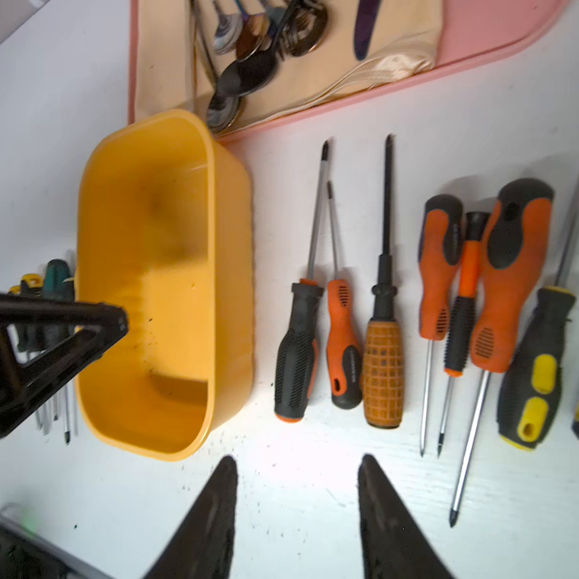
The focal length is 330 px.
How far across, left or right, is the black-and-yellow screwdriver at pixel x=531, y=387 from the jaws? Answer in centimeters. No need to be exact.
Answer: right by 13 centimetres
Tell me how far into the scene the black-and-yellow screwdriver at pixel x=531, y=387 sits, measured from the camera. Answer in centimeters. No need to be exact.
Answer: 17 centimetres
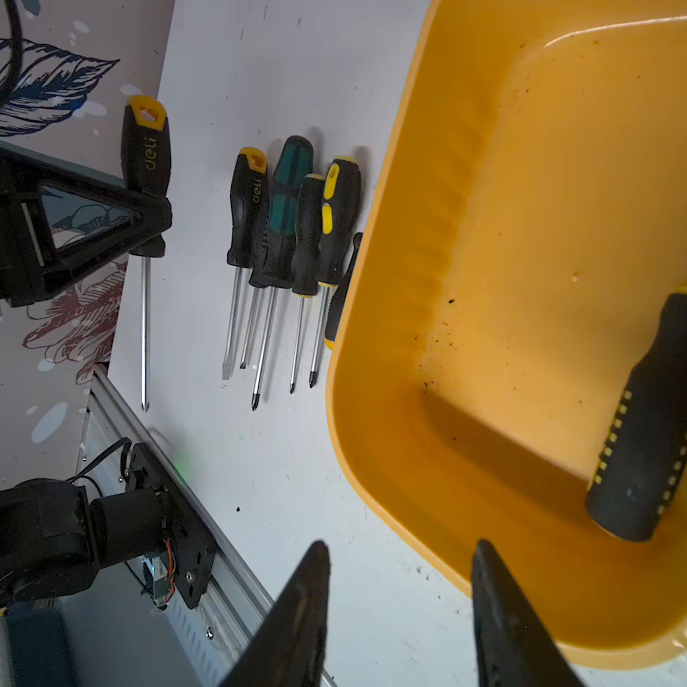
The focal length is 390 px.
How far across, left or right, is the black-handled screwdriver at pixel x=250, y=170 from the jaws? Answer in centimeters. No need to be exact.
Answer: left by 12 centimetres
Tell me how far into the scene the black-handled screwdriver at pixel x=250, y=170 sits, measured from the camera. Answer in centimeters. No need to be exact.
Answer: 32 centimetres
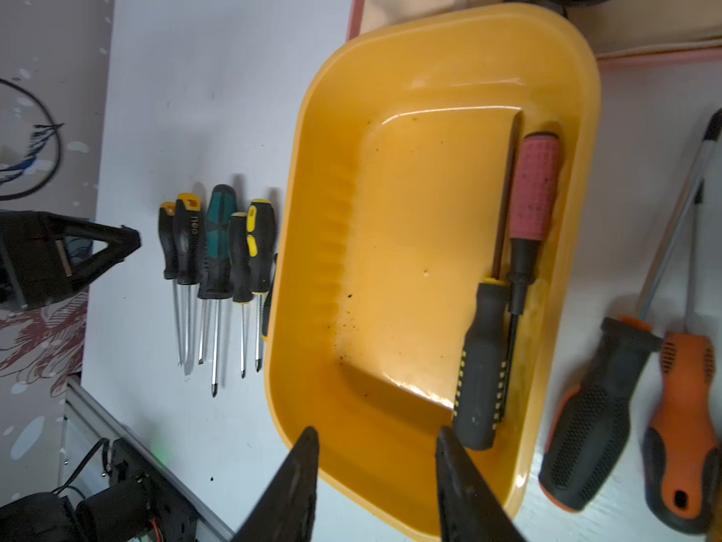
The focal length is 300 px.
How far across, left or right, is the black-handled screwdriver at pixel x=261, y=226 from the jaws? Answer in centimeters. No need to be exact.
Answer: left by 10 centimetres
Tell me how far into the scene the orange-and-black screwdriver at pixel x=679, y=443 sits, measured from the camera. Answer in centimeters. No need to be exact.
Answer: 14 centimetres
